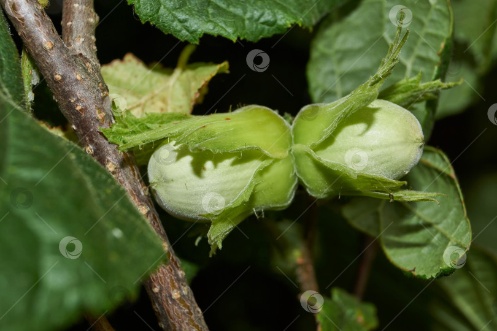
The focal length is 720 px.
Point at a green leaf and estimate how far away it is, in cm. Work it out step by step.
Position in the image: (419, 221)
Edge pixels: (386, 254), (456, 179)
Size in the image = √((456 - 386)² + (254 - 179)²) = 103 px
Actual size ≈ 1.7 cm
Depth = focal length × actual size / size in the image = 720 × 1.7 / 103 = 11.9 cm
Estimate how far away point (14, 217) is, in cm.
7.9
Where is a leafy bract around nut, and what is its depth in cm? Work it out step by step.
Position in the image: (358, 142)
Edge pixels: (305, 187), (406, 35)
Size in the image = √((406 - 305)² + (187 - 35)²) = 182 px
Actual size ≈ 2.6 cm
Depth = focal length × actual size / size in the image = 720 × 2.6 / 182 = 10.3 cm
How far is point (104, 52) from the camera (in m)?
0.135
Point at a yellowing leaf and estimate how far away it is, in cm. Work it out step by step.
Position in the image: (157, 85)
Edge pixels: (108, 85), (227, 70)
Size in the image = √((227 - 108)² + (85 - 70)²) = 120 px
Actual size ≈ 2.1 cm
Depth = focal length × actual size / size in the image = 720 × 2.1 / 120 = 12.6 cm
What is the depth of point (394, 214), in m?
0.124
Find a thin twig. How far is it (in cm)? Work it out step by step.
Position in the image: (307, 254)
Edge pixels: (305, 291), (313, 203)
Size in the image = √((313 - 305)² + (291 - 203)²) = 88 px
Actual size ≈ 1.7 cm
Depth = focal length × actual size / size in the image = 720 × 1.7 / 88 = 13.9 cm
